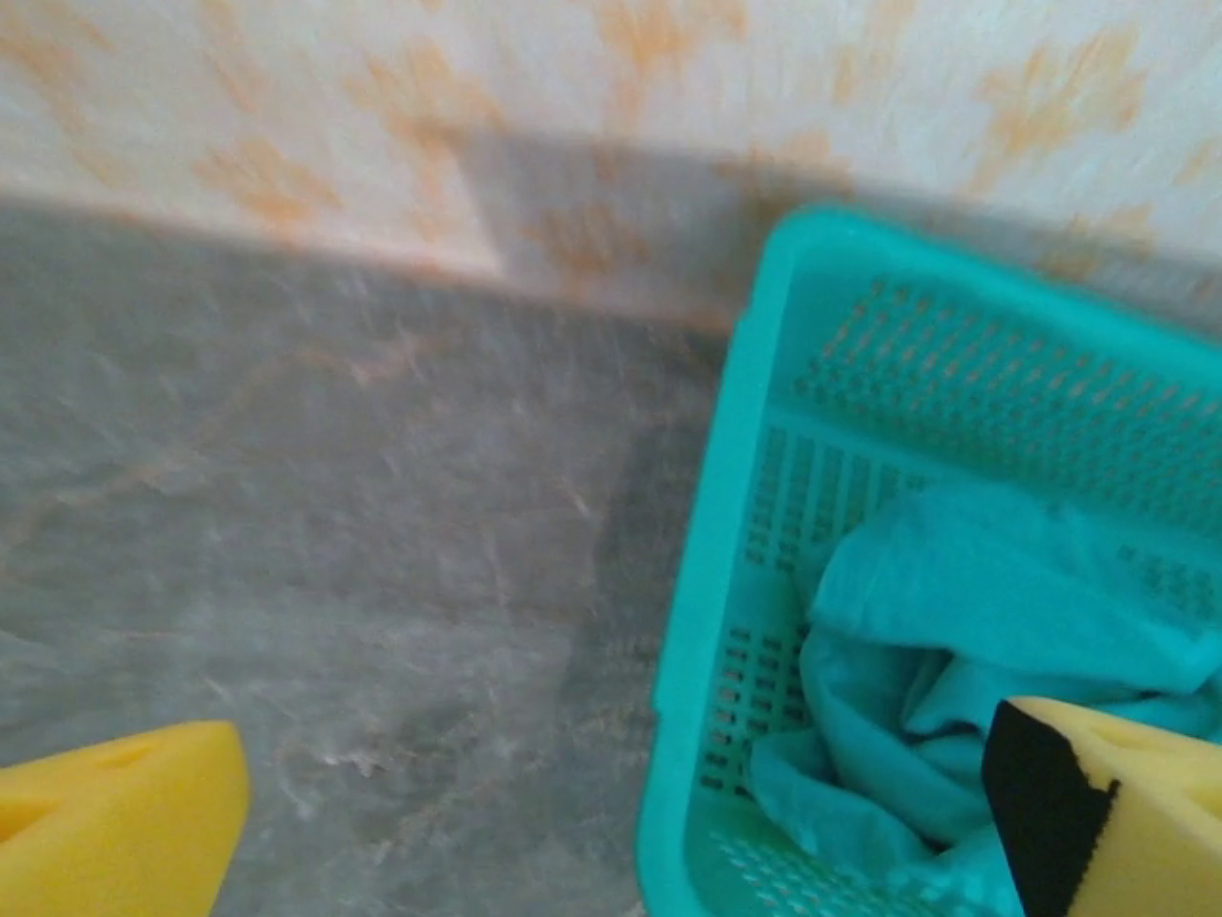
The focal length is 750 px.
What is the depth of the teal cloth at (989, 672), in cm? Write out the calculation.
True size ~ 16.2 cm
Endpoints: (797, 840), (1120, 560)
Size in the image = sqrt((1120 - 797)**2 + (840 - 560)**2) = 427 px
Depth = focal length * true size / size in the image = 750 * 16.2 / 427 = 28.5 cm
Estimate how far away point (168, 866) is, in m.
0.080
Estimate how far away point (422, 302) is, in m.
0.362
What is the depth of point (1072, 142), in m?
0.273
